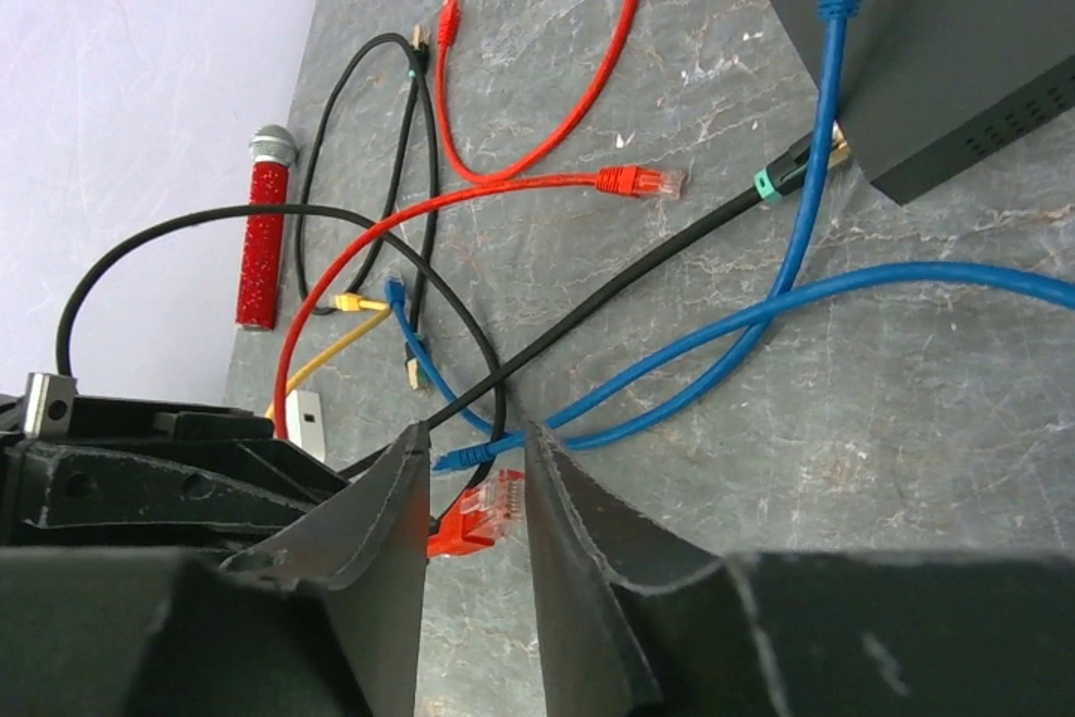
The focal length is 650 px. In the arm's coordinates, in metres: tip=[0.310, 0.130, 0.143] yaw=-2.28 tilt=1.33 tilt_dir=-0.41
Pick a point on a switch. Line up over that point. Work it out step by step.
Switch: pixel (959, 60)
Going straight down, the gripper lands at: (780, 478)
Gap right in the picture ≈ 0.083 m
Gap up in the picture ≈ 0.109 m
Picture right, in the arm's axes = (cos(yaw), sin(yaw)) = (cos(-2.28), sin(-2.28)) = (-0.651, -0.759)
Picture up, in the arm's axes = (-sin(yaw), cos(yaw)) = (0.759, -0.651)
Move = gap right * picture right + gap up * picture up = 0.083 * (-0.651, -0.759) + 0.109 * (0.759, -0.651) = (0.029, -0.134) m
Target = tip + move = (0.310, 0.130) + (0.029, -0.134) = (0.339, -0.004) m
Length of the move = sqrt(0.029^2 + (-0.134)^2) = 0.137 m
Lined up to begin with (within 0.02 m)? 0.137 >= 0.02, so no
